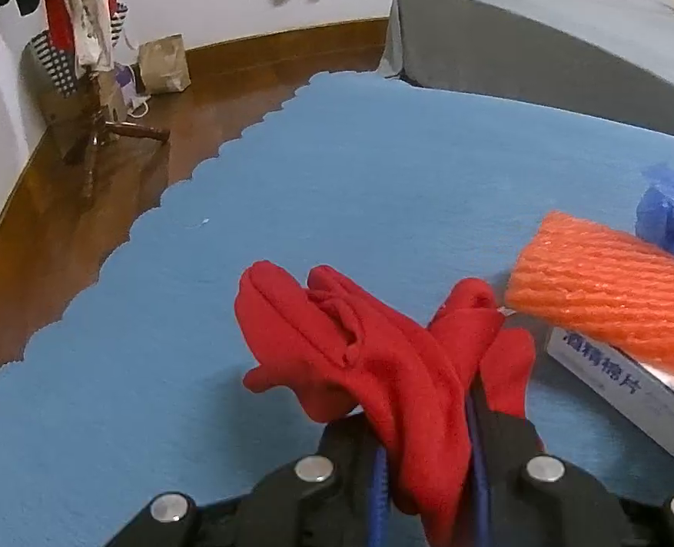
**From the camera's point of view, which is nearer: the spot at pixel 350,170 or the spot at pixel 464,545?**
spot at pixel 464,545

**Quick check: how far is the spot at pixel 499,41 from the red cloth located at 395,370 (cm)?**
136.2

**how far away is the spot at pixel 499,41 from the camera in this shot
In cm, please.**
118.3

